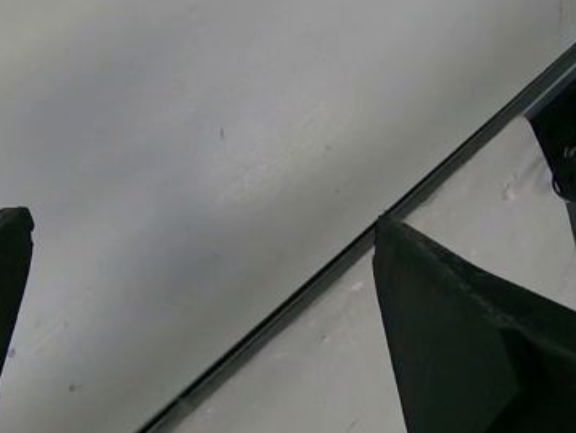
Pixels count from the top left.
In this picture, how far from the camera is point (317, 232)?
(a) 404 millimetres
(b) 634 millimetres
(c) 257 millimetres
(a)
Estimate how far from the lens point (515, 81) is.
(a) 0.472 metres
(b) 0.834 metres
(a)
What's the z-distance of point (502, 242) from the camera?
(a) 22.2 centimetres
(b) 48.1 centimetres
(b)
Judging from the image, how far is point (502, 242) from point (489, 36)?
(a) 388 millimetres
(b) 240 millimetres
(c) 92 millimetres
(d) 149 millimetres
(d)
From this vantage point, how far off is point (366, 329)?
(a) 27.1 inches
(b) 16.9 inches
(b)
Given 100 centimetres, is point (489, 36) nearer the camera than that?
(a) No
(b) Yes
(b)
